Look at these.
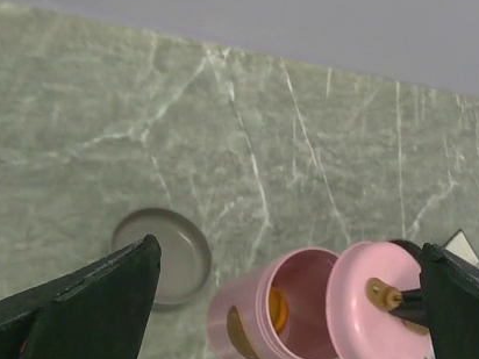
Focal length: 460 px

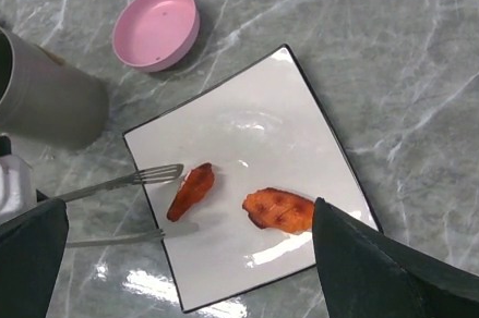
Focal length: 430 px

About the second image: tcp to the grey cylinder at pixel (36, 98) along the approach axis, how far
The grey cylinder at pixel (36, 98) is 24.2 centimetres ahead.
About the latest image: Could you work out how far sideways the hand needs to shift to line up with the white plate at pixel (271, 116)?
It comes to 7.5 centimetres to the right.
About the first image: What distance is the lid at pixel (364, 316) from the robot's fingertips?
Estimated at 19.4 centimetres.
